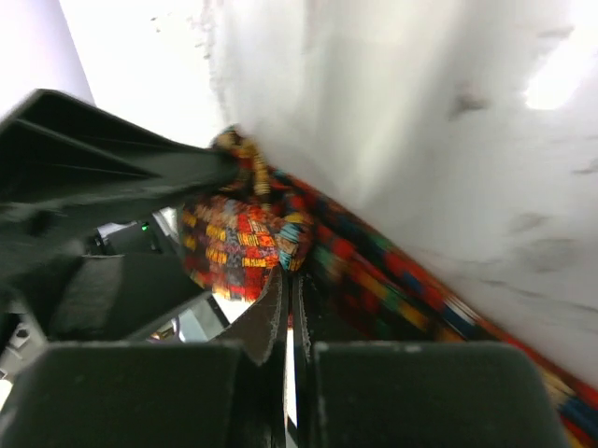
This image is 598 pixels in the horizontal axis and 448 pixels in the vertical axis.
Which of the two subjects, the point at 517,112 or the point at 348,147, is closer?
the point at 517,112

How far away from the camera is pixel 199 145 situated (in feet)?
0.756

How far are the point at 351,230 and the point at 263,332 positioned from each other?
0.163 feet

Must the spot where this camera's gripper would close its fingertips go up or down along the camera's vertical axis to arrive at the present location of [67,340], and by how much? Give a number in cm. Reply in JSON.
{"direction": "down", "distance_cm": 3.0}

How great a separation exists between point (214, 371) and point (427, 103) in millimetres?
74

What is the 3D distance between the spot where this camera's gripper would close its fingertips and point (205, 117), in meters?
0.109

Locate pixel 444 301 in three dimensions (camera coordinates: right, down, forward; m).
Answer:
(0.039, 0.021, 0.097)

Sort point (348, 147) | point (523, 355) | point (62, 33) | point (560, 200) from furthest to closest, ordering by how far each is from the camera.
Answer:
1. point (62, 33)
2. point (348, 147)
3. point (560, 200)
4. point (523, 355)

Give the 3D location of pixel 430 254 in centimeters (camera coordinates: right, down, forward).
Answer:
(3.6, 0.8, 9.9)

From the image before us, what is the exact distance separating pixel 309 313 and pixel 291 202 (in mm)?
50

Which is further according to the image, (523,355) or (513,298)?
(513,298)

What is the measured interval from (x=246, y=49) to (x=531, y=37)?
0.104 metres

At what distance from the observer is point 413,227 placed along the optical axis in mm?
100

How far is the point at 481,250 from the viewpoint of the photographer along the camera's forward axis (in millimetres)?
84

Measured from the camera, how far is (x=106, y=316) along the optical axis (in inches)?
6.64

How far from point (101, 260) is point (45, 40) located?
0.576m

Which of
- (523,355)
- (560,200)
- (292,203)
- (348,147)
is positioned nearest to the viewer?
(523,355)

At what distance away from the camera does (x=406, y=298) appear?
10.5 cm

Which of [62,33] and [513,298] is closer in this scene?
[513,298]

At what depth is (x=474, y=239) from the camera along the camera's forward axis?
8.5cm

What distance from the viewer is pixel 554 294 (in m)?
0.074

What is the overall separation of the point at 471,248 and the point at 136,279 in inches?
6.36

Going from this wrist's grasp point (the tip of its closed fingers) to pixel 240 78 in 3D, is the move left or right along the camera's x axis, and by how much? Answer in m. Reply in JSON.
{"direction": "left", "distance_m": 0.022}

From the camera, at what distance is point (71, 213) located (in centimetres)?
10.8

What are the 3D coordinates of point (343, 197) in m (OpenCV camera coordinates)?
(0.015, -0.009, 0.122)

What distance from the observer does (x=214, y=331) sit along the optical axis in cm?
44.8

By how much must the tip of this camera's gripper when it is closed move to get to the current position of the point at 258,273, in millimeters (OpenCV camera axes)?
(-13, -2, -9)
